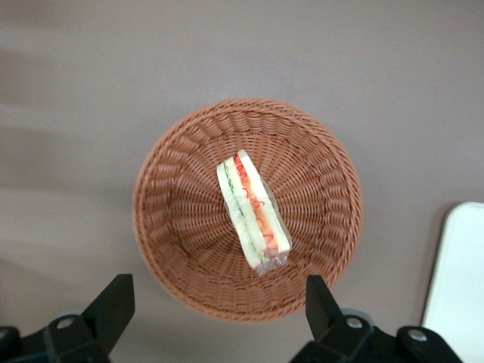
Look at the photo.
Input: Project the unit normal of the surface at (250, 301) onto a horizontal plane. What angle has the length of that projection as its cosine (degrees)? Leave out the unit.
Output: 33
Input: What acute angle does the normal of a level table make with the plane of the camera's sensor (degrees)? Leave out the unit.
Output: 84
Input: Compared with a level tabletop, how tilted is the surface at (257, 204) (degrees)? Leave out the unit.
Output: 42
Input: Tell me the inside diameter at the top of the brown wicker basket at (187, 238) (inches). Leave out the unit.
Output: 10.7
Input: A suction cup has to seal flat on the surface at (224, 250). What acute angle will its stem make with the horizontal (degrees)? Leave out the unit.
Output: 88
